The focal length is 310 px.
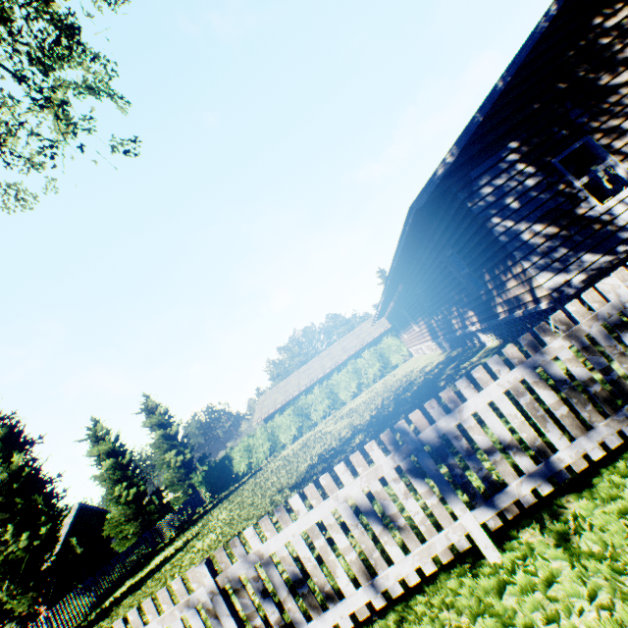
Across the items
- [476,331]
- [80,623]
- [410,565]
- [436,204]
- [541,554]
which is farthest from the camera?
[80,623]

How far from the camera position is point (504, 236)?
7121 millimetres

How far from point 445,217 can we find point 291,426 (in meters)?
23.9

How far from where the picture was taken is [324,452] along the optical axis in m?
13.4

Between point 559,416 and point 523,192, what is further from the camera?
point 523,192

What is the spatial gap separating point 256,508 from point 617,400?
1141cm

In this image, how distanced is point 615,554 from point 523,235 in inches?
256

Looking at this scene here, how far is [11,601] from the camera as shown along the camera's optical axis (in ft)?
46.5

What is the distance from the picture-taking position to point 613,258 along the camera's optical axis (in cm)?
663

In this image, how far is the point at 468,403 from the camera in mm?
3080

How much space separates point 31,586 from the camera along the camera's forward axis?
1565 cm

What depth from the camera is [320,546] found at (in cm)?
311

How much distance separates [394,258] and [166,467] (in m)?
30.6

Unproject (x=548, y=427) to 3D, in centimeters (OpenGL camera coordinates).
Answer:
(223, -108, -299)

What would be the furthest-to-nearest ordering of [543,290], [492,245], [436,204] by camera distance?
1. [436,204]
2. [492,245]
3. [543,290]

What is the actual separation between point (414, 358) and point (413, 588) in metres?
22.7

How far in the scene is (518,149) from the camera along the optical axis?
7406 millimetres

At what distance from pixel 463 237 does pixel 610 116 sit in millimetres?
3974

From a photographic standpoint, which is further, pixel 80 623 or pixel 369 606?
pixel 80 623

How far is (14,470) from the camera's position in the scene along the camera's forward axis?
1702cm

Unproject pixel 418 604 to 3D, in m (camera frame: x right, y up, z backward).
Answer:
(0.96, -2.66, -2.87)

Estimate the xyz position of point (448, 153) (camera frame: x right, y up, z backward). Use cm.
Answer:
(300, 357, -699)

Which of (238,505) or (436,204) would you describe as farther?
(238,505)
